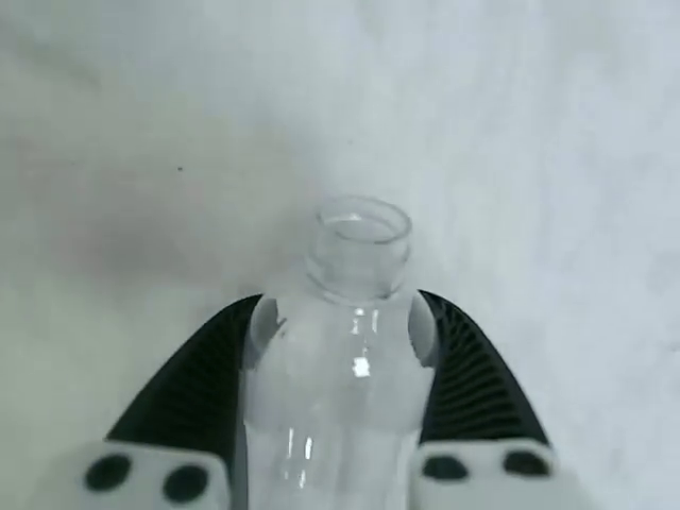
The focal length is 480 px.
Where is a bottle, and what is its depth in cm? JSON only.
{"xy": [341, 355], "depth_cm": 14.3}
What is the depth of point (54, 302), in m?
0.150
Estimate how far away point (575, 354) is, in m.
0.151
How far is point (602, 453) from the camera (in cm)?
16.5
